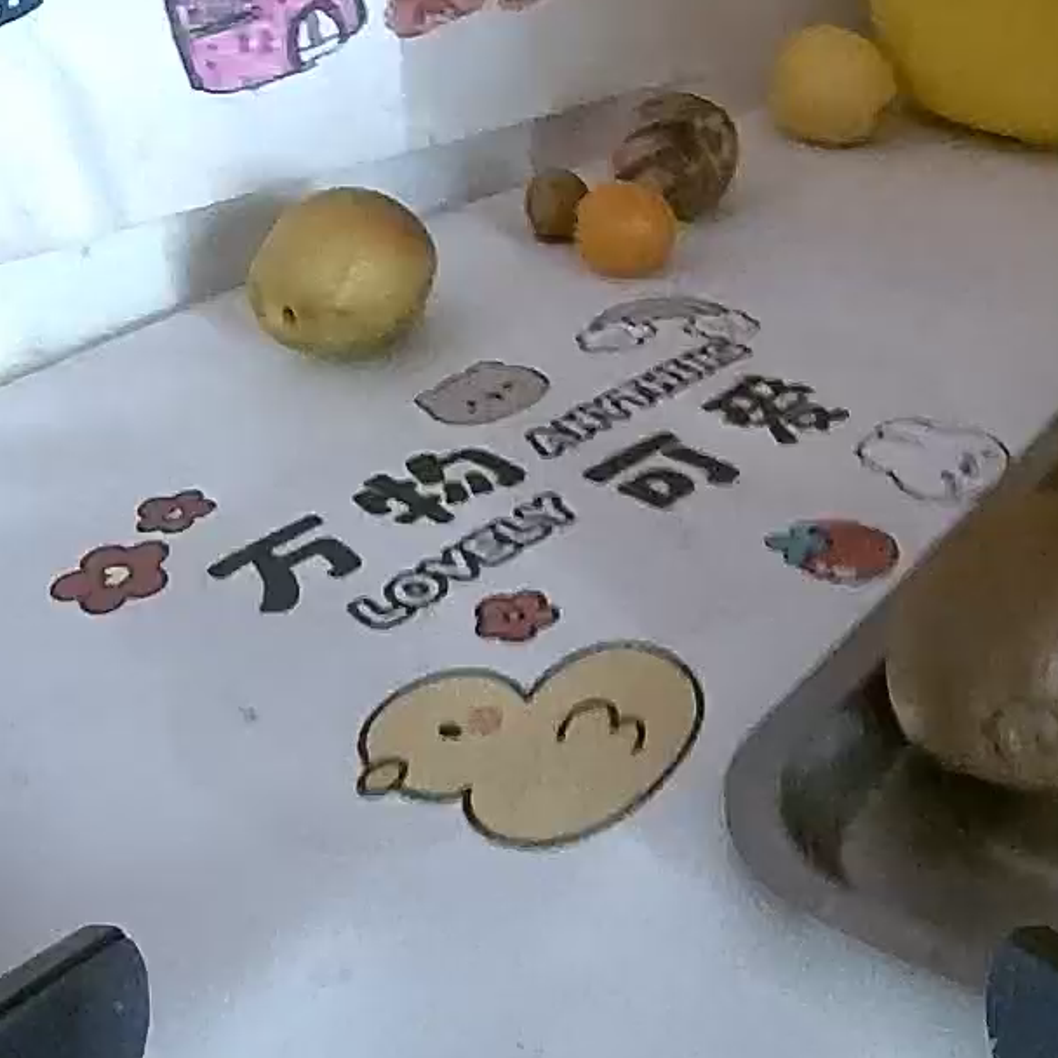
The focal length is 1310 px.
Query: From the viewpoint of someone facing the lens, which side is the yellow-green fruit at pixel (345,272) on when compared to the small brown fruit at pixel (554,202), left or right?
Result: right
Query: Which edge of the image, left or right, should be trimmed inward to remove the lemon while keeping the small brown fruit at pixel (554,202)?
Result: right
Query: At a constant speed, which of the small brown fruit at pixel (554,202) or the brown kiwi-like fruit at pixel (1036,637) would the camera reach sooner if heading straight for it?
Result: the brown kiwi-like fruit
Query: Mirror this picture across its vertical midline: is the lemon now right or left of centre?
Result: left
Query: A gripper starting at the camera moves straight at a fixed speed. Which of the small brown fruit at pixel (554,202) or the brown kiwi-like fruit at pixel (1036,637) takes more time to reach?
Result: the small brown fruit
Query: If the image were rotated 180 degrees, which side of the brown kiwi-like fruit at pixel (1036,637) would the striped fruit at pixel (684,155) be on, right or left?
Result: right
